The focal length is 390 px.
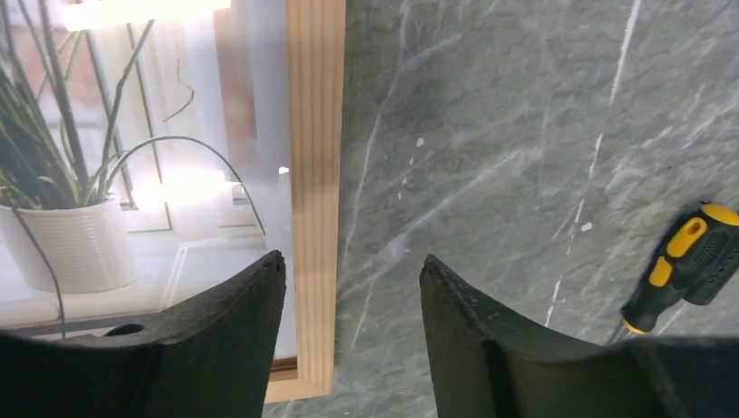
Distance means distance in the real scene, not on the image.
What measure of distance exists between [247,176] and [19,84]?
84 mm

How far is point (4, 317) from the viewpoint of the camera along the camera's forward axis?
17.9 cm

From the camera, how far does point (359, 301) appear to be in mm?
231

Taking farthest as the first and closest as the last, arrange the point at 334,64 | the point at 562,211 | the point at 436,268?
the point at 562,211, the point at 334,64, the point at 436,268

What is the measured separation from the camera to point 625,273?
0.270m

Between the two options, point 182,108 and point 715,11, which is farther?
point 715,11

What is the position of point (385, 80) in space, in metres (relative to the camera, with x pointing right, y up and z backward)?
(0.007, 0.055, -0.169)

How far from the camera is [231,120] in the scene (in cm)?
15.9

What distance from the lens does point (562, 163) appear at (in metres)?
0.211

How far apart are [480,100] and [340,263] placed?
10.9 cm

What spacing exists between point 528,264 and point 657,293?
9.8 centimetres

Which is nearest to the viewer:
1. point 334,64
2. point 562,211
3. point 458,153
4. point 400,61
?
point 334,64

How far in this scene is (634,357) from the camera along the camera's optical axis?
3.5 cm

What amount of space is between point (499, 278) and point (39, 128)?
24.0 centimetres

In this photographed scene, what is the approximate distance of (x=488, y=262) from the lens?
23.6 cm

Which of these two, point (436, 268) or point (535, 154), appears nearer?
point (436, 268)

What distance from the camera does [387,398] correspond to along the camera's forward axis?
0.936 feet

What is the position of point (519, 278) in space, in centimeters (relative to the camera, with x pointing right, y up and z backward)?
(9.6, -4.5, -25.0)

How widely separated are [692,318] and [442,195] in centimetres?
27.1

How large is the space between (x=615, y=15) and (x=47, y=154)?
24.6 centimetres

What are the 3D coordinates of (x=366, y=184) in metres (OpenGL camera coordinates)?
(-0.001, 0.012, -0.193)

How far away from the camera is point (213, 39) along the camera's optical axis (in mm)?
143

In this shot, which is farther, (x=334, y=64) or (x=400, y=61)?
(x=400, y=61)
